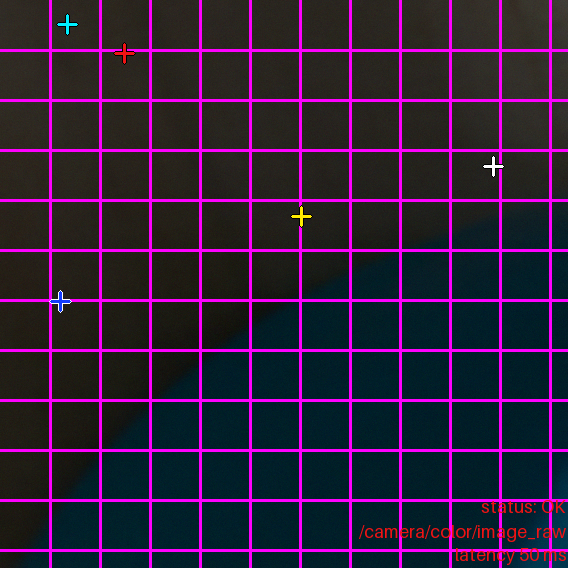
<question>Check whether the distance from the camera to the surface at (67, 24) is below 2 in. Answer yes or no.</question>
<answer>no</answer>
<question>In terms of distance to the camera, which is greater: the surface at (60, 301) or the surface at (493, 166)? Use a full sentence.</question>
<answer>Of the two, the surface at (60, 301) and the surface at (493, 166), the farther is the surface at (493, 166).</answer>
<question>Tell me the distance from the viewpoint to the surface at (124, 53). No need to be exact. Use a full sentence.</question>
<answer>The surface at (124, 53) appears at a camera distance of 3 in.</answer>
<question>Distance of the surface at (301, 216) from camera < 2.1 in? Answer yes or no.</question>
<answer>no</answer>
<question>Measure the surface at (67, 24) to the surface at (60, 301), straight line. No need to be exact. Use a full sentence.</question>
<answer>Taking depth into account, the surface at (67, 24) and the surface at (60, 301) are 1 in apart.</answer>
